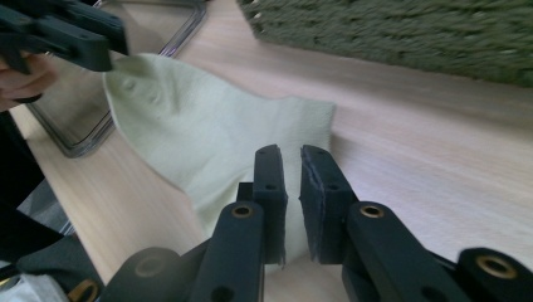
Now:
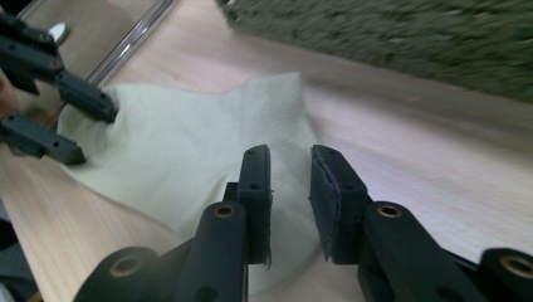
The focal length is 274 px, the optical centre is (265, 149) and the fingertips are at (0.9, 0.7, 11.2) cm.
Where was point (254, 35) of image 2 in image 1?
[278, 44]
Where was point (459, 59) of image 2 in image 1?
[462, 52]
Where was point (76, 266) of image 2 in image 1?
[121, 238]
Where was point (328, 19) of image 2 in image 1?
[346, 25]
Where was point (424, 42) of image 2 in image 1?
[430, 39]
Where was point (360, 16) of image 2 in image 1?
[374, 21]
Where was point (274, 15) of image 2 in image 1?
[297, 25]
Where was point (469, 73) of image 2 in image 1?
[472, 64]
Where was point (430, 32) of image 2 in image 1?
[435, 30]
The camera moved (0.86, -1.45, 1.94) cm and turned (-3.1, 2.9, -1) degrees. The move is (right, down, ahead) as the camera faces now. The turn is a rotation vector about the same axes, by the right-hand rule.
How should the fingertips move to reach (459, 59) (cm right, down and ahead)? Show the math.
Same point in image 1: (462, 52)
Lens distortion: small
Corrected for the turn = (462, 52) rotated by (3.1, -2.9, 1) degrees = (447, 42)
Shift in y = 42 − 59 = -17 px
Pixels from centre = 42 − 149 = -107 px
Depth = (focal length × move down − pixels from centre × move ahead) / shift = (274 × (-1.45) − (-107) × 1.94) / (-17) = (-397.3 − (-207.58)) / (-17) = -189.72 / (-17) = 11.2 cm
Right of the camera = (x − centre x) × depth / focal length = (459 − 265) × 11.2 / 274 = 7.9 cm
Down from the camera = (y − centre y) × depth / focal length = (59 − 149) × 11.2 / 274 = -3.7 cm
Offset = (right, down, depth) − fingertips = (7.9, -3.7, 11.2) − (0.9, 0.7, 11.2) = (7.0, -4.4, 0.0) cm
Between the fingers? no
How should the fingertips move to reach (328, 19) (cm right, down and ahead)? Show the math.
Same point in image 1: (346, 25)
Lens distortion: small
Corrected for the turn = (346, 25) rotated by (3.1, -2.9, 1) degrees = (335, 10)
Shift in y = 10 − 19 = -9 px, too small to triangulate
Depth ≈ 13.2 cm
Right of the camera = (x − centre x) × depth / focal length = (328 − 265) × 13.2 / 274 = 3.0 cm
Down from the camera = (y − centre y) × depth / focal length = (19 − 149) × 13.2 / 274 = -6.3 cm
Offset = (right, down, depth) − fingertips = (3.0, -6.3, 13.2) − (0.9, 0.7, 11.2) = (2.1, -7.0, 2.0) cm
Between the fingers? no
